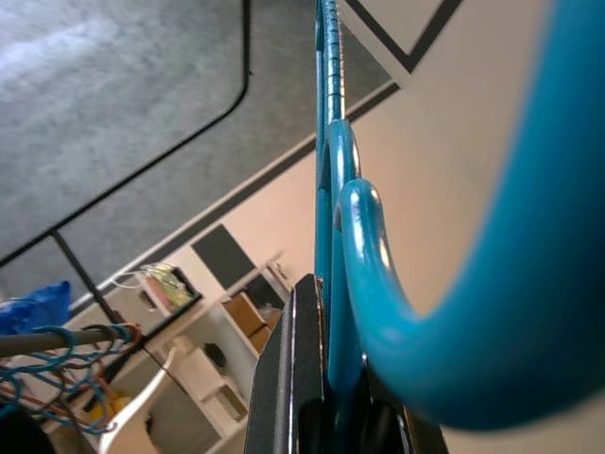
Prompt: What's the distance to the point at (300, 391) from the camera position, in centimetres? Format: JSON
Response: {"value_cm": 6.6}

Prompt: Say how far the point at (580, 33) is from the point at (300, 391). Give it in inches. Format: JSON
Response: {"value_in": 2.9}

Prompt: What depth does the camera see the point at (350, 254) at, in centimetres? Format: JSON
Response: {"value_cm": 6.8}

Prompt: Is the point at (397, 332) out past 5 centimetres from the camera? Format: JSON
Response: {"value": true}

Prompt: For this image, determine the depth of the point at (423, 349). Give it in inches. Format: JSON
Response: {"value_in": 2.4}

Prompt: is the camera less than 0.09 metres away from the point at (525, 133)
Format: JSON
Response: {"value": true}

